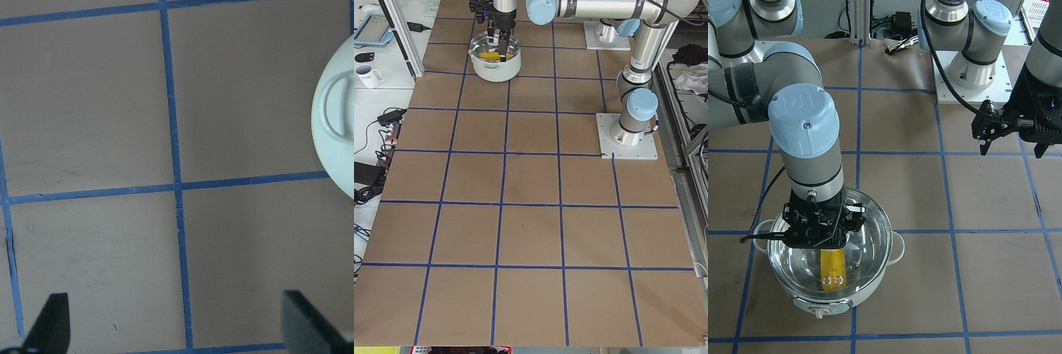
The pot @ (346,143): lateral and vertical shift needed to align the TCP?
right 0.186m, then up 0.069m

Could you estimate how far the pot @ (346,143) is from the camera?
roughly 0.343m

